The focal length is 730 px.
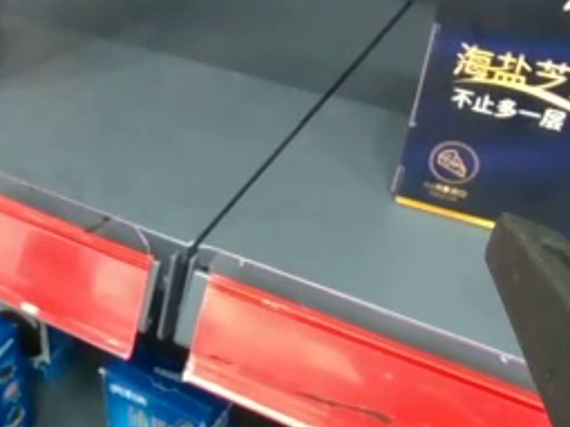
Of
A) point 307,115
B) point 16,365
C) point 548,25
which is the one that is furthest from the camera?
point 16,365

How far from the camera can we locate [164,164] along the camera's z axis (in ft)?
1.03

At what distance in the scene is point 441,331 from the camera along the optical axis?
0.820 ft

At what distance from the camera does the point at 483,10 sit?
26.2 cm

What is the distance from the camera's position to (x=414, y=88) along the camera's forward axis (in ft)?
1.29

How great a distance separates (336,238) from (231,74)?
0.456 ft

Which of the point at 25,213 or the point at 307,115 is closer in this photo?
the point at 25,213

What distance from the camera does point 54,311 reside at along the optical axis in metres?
0.29

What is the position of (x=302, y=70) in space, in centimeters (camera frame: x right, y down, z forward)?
(0.8, -7.6, 40.0)

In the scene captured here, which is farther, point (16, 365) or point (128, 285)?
point (16, 365)

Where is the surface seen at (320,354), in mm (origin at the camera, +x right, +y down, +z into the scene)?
(12, 49, 258)

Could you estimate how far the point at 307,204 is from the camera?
0.30 metres

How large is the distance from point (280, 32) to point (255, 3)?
0.05 meters

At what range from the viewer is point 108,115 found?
34.1cm

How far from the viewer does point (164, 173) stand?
308 millimetres

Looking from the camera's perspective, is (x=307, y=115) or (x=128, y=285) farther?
(x=307, y=115)

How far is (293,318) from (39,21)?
265 mm

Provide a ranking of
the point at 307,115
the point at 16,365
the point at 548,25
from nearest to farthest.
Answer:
the point at 548,25
the point at 307,115
the point at 16,365

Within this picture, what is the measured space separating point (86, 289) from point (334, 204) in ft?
0.35

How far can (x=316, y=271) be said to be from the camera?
10.56 inches

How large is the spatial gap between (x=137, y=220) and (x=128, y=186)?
0.02 m

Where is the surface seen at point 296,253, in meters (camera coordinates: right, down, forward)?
(0.004, 0.015, 0.275)

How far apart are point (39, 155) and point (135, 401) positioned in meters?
0.32
